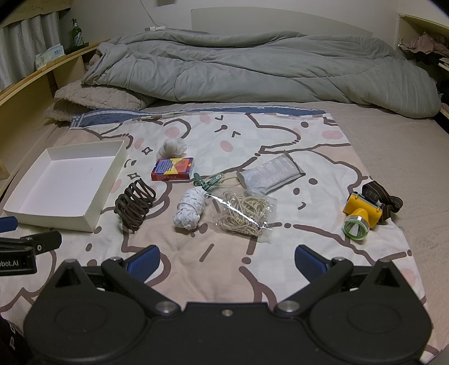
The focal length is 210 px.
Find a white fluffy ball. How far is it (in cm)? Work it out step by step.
Location: (174, 147)
Endpoints: (170, 138), (172, 158)
Size in the image = sqrt((172 - 170)^2 + (158 - 138)^2) = 20 px
Actual size ≈ 4.9 cm
Depth = focal length * actual size / size in the image = 210 * 4.9 / 20 = 51.5 cm
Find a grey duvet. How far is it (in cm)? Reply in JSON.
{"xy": [252, 64], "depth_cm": 72.3}
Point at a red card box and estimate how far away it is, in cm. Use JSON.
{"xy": [172, 168], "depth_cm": 46.0}
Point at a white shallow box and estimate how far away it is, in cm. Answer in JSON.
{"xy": [109, 174], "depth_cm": 43.4}
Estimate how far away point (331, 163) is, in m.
0.468
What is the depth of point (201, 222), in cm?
36.9
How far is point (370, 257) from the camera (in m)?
0.291
